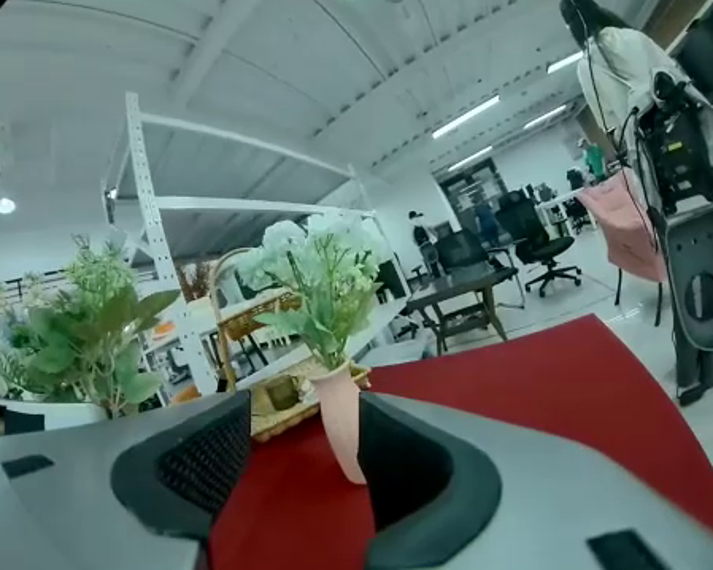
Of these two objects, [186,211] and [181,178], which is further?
[181,178]

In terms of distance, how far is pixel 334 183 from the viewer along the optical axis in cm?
224.7

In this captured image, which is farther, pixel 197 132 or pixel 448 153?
pixel 448 153

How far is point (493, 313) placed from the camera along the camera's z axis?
1.60 meters

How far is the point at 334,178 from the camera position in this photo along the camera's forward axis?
2.12 m

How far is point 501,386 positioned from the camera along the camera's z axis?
297mm

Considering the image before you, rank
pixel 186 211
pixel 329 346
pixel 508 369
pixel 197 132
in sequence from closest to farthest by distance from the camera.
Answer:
pixel 329 346 → pixel 508 369 → pixel 186 211 → pixel 197 132

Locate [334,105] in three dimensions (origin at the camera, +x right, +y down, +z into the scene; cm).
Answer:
(-18.0, -214.6, 246.9)

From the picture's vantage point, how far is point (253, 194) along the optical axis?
169.9cm

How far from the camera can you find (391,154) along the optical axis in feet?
14.34

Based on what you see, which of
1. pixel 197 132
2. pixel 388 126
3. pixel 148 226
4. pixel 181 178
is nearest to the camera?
pixel 148 226

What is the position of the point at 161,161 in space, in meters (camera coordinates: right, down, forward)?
(-0.932, -0.624, 0.847)

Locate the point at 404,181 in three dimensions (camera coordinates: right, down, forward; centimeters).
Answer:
(102.5, -209.3, 475.3)

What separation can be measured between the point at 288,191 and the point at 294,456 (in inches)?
80.64

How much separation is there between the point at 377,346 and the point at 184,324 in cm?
210.4

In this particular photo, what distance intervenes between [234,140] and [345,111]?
2233 millimetres

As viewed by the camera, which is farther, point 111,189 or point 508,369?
point 111,189

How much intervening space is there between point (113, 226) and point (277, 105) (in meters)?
2.07

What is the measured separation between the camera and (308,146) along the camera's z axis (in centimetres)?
302.4

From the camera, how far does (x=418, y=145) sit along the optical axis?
417.5cm

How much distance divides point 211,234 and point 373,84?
2683 millimetres

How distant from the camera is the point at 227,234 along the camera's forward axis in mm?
1150

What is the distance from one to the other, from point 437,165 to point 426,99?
71.77 inches
